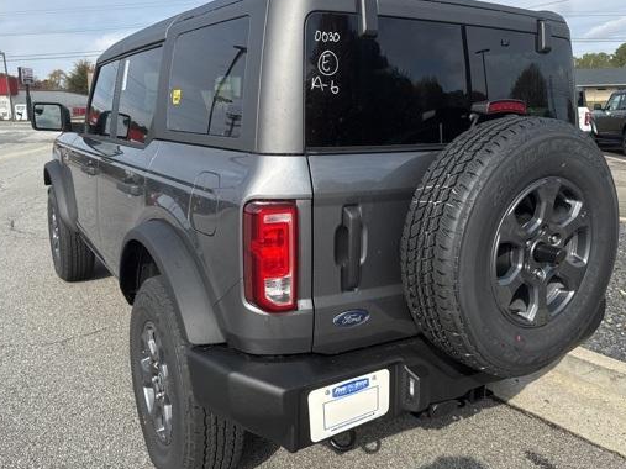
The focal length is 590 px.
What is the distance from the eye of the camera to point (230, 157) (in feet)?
7.04

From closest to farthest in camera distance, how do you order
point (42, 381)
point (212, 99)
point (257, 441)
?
point (212, 99) < point (257, 441) < point (42, 381)

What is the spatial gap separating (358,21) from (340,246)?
0.79 metres

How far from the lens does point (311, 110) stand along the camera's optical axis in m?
2.03

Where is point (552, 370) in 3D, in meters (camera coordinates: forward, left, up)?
(3.22, -1.29, -0.74)

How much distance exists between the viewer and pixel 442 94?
2.34 meters

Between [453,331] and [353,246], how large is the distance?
44 centimetres

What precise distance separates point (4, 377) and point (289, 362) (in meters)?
2.33

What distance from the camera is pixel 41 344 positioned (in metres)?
4.01

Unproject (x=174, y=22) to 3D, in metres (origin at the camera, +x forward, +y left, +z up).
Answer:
(2.82, 0.66, 1.01)

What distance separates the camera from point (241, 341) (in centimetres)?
210

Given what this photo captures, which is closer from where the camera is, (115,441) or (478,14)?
(478,14)

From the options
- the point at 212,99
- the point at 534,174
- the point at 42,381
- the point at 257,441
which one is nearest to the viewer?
the point at 534,174

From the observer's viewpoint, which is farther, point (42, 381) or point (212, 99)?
point (42, 381)

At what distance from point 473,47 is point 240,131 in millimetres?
1044

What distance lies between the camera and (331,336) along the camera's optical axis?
2104 mm

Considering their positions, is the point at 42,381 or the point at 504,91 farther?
the point at 42,381

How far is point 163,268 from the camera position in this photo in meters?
2.34

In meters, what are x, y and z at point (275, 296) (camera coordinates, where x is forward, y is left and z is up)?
(2.02, 0.12, -0.21)

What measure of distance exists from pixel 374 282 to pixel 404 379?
36 cm

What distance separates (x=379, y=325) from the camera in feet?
7.21

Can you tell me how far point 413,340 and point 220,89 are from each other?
48.5 inches

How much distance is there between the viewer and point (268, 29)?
202 cm
